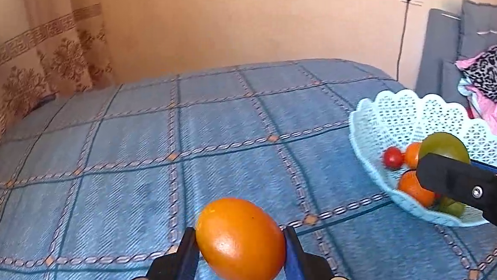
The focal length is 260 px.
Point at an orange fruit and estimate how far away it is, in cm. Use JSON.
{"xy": [241, 242], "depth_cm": 10.2}
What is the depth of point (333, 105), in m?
0.380
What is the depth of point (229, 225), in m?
0.105
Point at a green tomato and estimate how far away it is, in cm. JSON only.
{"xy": [442, 144], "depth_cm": 10.9}
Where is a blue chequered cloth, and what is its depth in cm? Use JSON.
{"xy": [96, 184], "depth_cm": 27.3}
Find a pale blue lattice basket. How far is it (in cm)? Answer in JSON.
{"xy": [400, 119], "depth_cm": 30.1}
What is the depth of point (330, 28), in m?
1.096
